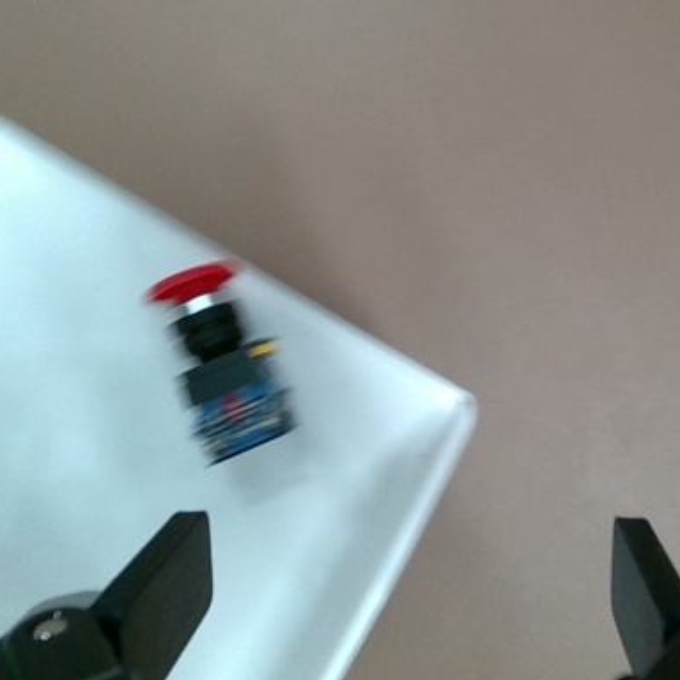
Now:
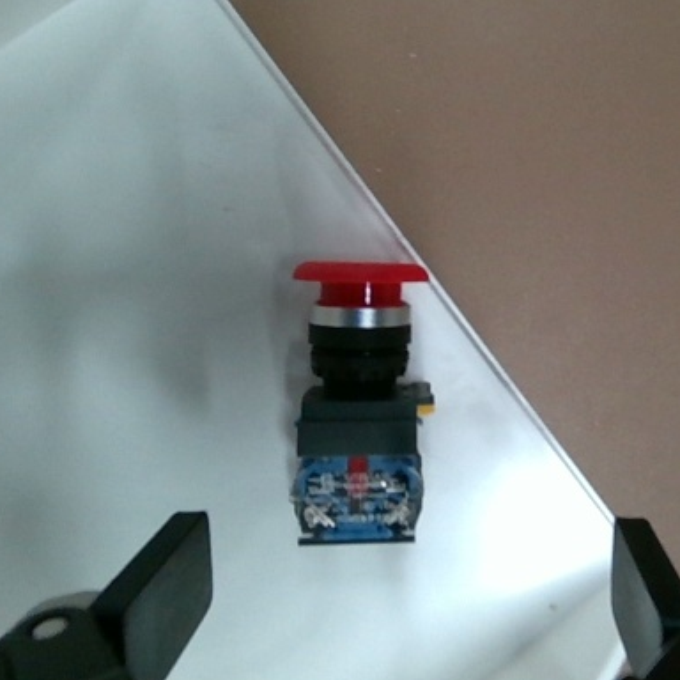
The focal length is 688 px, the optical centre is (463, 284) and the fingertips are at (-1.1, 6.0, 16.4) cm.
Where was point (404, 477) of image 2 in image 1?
[263, 394]
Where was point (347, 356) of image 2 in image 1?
[194, 334]
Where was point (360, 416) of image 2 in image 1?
[218, 367]
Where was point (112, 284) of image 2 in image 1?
[44, 364]
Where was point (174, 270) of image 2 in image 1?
[79, 337]
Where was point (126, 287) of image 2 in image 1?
[52, 358]
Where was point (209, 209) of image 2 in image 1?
[89, 288]
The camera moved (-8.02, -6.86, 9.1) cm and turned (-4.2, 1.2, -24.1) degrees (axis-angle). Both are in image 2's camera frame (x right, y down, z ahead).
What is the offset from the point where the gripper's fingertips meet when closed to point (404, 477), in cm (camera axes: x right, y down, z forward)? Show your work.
Match in image 1: (263, 394)
Lens distortion: small
Corrected for the turn = (263, 394) rotated by (4.2, -1.2, 24.1) degrees = (231, 251)
Disparity in y = 251 - 477 = -226 px
Pixels from centre = 251 - 284 = -33 px
Depth = (focal length * move down - pixels from centre * move ahead) / disparity = (688 * (-6.86) - (-33) * 9.1) / (-226) = (-4719.68 - (-300.3)) / (-226) = -4419.38 / (-226) = 19.6 cm
Right of the camera = (x - centre x) * depth / focal length = (404 - 463) * 19.6 / 688 = -1.7 cm
Down from the camera = (y - centre y) * depth / focal length = (477 - 284) * 19.6 / 688 = 5.5 cm
From the fingertips = (right, down, depth) - fingertips = (-1.7, 5.5, 19.6) - (-1.1, 6.0, 16.4) = (-0.6, -0.5, 3.2) cm
Between the fingers? no
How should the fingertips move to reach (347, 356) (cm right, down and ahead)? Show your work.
Match in image 1: (194, 334)
Lens distortion: small
Corrected for the turn = (194, 334) rotated by (4.2, -1.2, 24.1) degrees = (190, 167)
Disparity in y = 167 - 356 = -189 px
Pixels from centre = 167 - 284 = -117 px
Depth = (focal length * move down - pixels from centre * move ahead) / disparity = (688 * (-6.86) - (-117) * 9.1) / (-189) = (-4719.68 - (-1064.7)) / (-189) = -3654.98 / (-189) = 19.3 cm
Right of the camera = (x - centre x) * depth / focal length = (347 - 463) * 19.3 / 688 = -3.3 cm
Down from the camera = (y - centre y) * depth / focal length = (356 - 284) * 19.3 / 688 = 2.0 cm
From the fingertips = (right, down, depth) - fingertips = (-3.3, 2.0, 19.3) - (-1.1, 6.0, 16.4) = (-2.2, -4.0, 2.9) cm
Between the fingers? no
